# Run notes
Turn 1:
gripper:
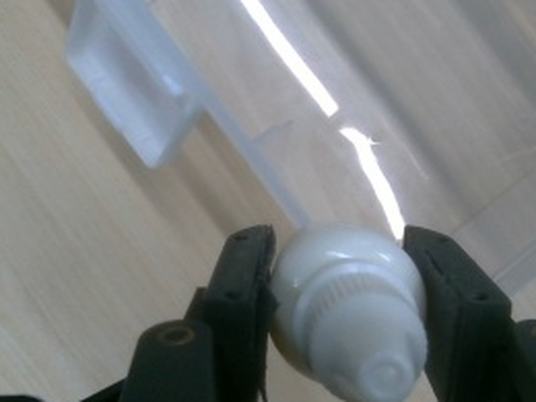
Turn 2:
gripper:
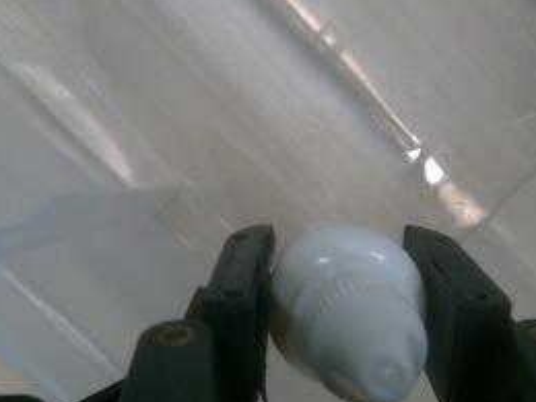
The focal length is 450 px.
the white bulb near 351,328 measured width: 0.028 metres
